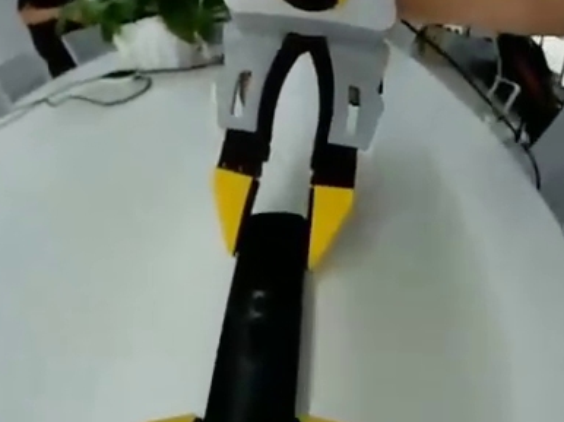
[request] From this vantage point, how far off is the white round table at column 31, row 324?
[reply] roughly 147 mm
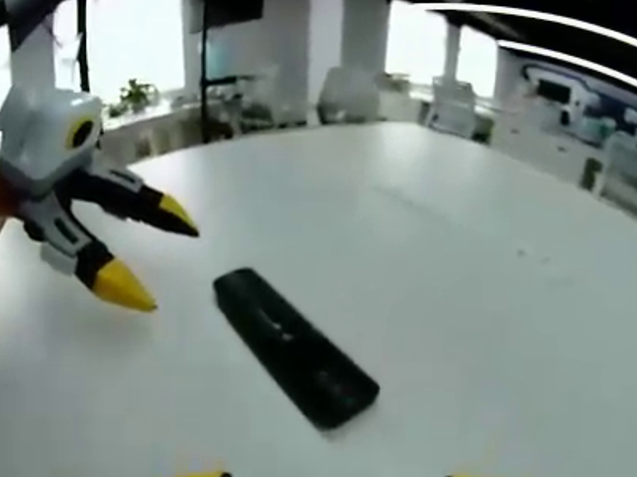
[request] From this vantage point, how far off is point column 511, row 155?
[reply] roughly 2195 mm
